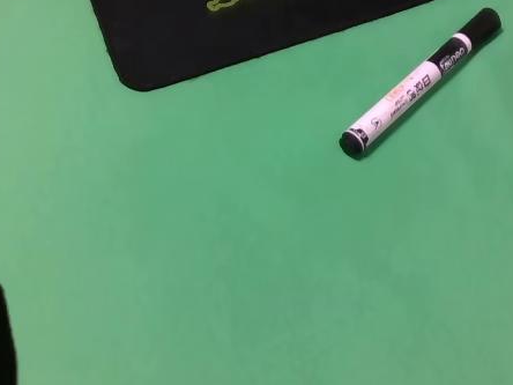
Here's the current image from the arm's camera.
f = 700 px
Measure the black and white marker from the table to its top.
1.5 centimeters
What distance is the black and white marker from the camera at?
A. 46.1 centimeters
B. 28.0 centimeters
A
